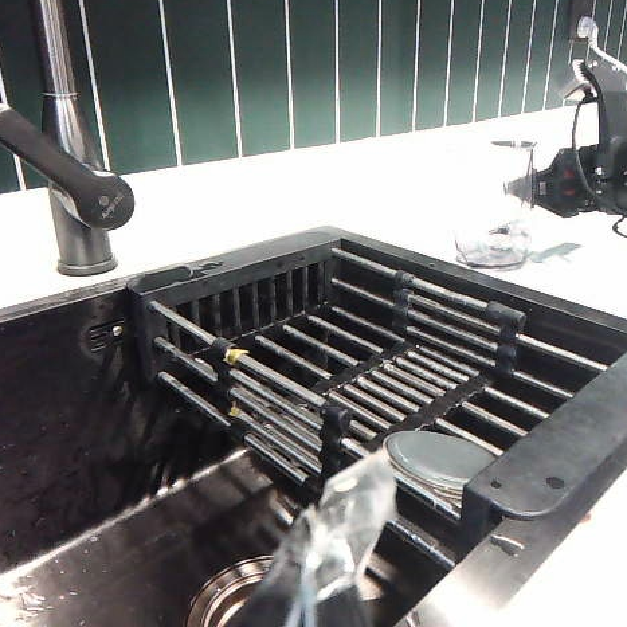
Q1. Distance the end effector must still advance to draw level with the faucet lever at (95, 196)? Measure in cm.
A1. 35.8

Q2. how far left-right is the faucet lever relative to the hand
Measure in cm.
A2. left 19.2

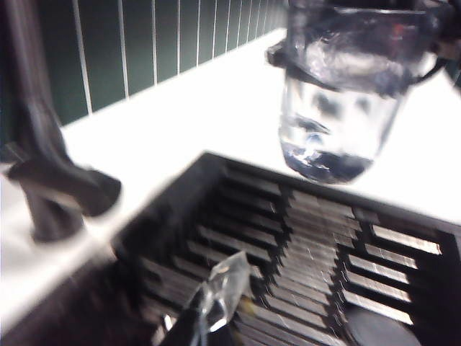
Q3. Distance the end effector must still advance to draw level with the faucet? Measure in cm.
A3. 15.1

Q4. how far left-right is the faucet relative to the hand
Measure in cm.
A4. left 12.7

